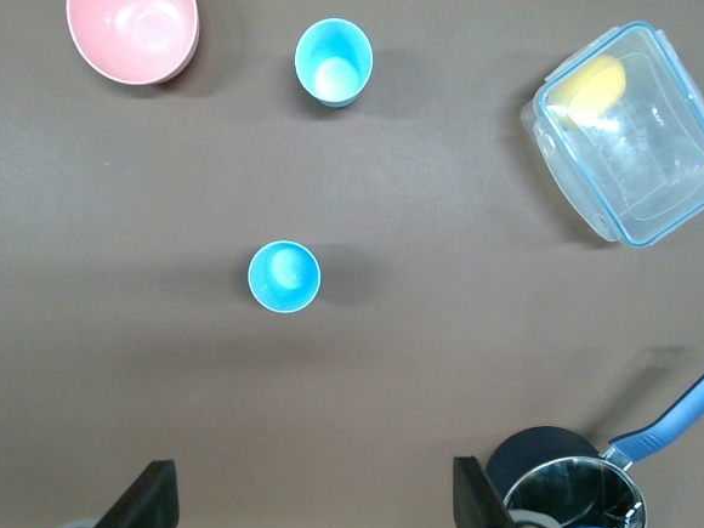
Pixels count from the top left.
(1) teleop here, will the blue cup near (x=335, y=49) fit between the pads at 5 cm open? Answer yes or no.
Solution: no
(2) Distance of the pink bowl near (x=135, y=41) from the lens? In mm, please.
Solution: The depth is 531 mm.
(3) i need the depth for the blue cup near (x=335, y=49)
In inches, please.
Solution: About 20.4 in.
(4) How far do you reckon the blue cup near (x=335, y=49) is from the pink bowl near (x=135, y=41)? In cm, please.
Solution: It's about 23.0 cm.
